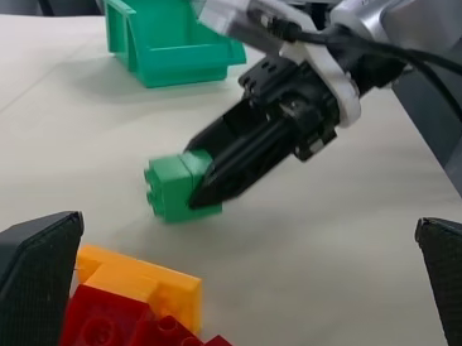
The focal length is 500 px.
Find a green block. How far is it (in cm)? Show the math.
Pixel: (181, 183)
Opposite edges: (173, 154), (188, 222)
Span in pixels = sqrt((188 - 173)**2 + (222 - 154)**2) = 70 px
Real span ~ 4.2 cm
Distance from the camera = focal length * real span / span in pixels = 500 * 4.2 / 70 = 30.0 cm
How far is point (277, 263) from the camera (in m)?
0.267
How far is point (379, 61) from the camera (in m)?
0.288
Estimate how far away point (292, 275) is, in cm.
25.9
